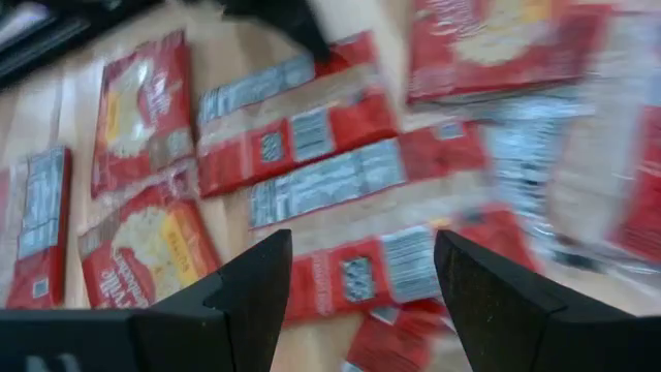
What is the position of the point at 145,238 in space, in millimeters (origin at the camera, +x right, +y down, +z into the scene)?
(-141, 38, 247)

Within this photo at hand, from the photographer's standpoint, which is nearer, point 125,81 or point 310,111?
point 310,111

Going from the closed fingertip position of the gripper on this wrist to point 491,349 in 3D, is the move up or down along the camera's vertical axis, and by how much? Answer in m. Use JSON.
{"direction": "down", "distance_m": 0.018}

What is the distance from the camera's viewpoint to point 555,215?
0.563 ft

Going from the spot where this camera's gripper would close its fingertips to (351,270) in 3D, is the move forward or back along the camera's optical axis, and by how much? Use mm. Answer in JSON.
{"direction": "forward", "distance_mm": 81}

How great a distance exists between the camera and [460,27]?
0.233 metres

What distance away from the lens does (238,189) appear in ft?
0.823

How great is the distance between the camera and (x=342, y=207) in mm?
207

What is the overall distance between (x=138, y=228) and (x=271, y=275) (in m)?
0.218

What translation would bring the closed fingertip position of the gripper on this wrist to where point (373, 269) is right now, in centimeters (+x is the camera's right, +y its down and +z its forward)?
(1.1, 2.8, 7.9)

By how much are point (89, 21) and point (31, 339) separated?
480 mm

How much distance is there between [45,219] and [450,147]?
33.6 centimetres

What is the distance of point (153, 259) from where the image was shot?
0.774 feet

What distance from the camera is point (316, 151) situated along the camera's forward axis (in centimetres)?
23.5

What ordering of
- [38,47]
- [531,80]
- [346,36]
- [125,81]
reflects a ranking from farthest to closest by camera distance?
[38,47] → [125,81] → [346,36] → [531,80]

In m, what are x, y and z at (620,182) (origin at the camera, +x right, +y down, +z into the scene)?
(0.144, -0.002, 0.166)

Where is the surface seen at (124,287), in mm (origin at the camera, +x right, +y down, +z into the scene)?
(-148, 71, 234)

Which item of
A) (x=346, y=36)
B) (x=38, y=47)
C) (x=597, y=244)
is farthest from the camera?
(x=38, y=47)

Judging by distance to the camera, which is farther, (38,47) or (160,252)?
(38,47)

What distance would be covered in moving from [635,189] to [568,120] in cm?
4.8

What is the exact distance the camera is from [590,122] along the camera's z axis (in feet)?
0.597

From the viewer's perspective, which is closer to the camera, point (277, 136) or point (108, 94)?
point (277, 136)

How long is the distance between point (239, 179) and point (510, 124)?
18.5 cm

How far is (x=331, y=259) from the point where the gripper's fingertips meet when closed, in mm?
90

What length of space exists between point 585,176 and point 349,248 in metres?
0.131

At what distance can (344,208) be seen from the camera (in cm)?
20.7

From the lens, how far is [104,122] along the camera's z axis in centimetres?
31.5
